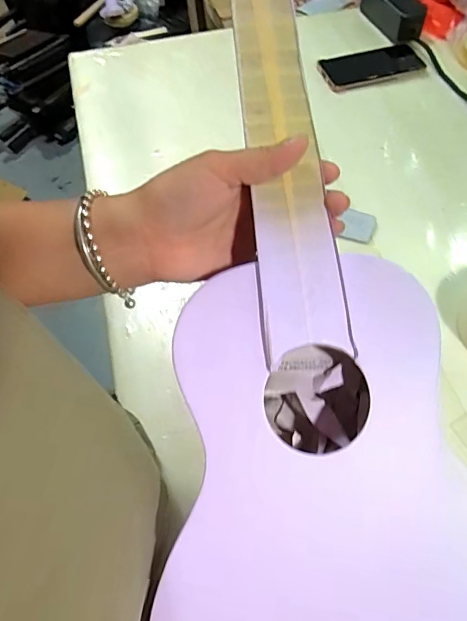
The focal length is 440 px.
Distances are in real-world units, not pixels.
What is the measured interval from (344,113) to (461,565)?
612 mm

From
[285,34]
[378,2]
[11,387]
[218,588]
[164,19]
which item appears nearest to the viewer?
[11,387]

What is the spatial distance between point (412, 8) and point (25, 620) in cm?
86.8

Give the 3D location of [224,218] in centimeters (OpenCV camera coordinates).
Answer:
(-0.4, -5.5, 26.4)

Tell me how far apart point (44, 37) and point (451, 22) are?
1656mm

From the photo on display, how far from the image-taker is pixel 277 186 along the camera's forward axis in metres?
0.25

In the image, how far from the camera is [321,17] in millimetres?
793

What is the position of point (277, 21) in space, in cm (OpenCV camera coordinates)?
(2.8, -17.7, 27.0)

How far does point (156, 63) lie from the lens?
29.78 inches

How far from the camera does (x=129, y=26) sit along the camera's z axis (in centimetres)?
140.2

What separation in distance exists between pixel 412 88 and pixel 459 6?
197 millimetres

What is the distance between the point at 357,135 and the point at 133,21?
1134 millimetres

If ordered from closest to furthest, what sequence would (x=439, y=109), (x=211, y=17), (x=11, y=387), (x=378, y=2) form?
(x=11, y=387), (x=439, y=109), (x=378, y=2), (x=211, y=17)

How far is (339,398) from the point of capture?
0.935ft

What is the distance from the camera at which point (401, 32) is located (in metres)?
0.70

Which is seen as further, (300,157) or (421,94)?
(421,94)

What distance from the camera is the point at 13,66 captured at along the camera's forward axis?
1.72 m

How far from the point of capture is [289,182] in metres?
0.25

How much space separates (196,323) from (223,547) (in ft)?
0.40

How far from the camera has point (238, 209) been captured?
0.27 metres

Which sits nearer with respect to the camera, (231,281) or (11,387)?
(11,387)

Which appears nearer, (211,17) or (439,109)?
(439,109)

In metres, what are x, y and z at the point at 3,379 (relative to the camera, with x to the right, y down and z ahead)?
(-0.076, 0.023, 0.159)
